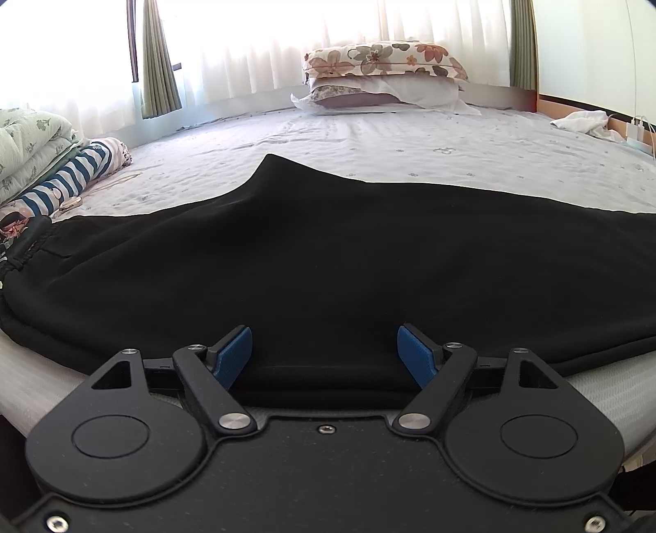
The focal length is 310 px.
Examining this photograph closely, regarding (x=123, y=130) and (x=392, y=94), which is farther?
(x=123, y=130)

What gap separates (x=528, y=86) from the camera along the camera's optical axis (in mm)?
1340

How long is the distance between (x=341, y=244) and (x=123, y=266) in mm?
180

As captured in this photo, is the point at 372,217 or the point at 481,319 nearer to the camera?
the point at 481,319

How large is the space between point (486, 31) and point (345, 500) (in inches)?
83.28

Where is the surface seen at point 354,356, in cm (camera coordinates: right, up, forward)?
(1.4, -4.9, 14.3)

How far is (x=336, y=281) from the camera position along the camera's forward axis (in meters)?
0.195

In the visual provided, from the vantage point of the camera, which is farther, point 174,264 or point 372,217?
point 372,217

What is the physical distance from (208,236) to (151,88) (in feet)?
5.676

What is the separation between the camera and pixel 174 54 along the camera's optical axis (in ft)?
4.567

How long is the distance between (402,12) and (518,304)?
1.832 m

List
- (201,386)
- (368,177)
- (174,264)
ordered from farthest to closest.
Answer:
(368,177) → (174,264) → (201,386)

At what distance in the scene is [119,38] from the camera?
112.0 cm

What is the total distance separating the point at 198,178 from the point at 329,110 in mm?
857

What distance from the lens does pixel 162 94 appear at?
1.417 m

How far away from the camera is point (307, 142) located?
2.126ft

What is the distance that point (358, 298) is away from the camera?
181 millimetres

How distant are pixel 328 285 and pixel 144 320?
0.402 ft

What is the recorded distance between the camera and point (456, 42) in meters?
1.352

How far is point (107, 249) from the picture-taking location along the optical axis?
9.72 inches

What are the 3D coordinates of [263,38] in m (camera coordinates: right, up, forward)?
(-0.360, 1.236, 1.388)

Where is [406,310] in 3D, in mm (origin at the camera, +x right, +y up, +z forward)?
(46, -31, 171)

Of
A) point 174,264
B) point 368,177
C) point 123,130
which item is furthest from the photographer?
point 123,130
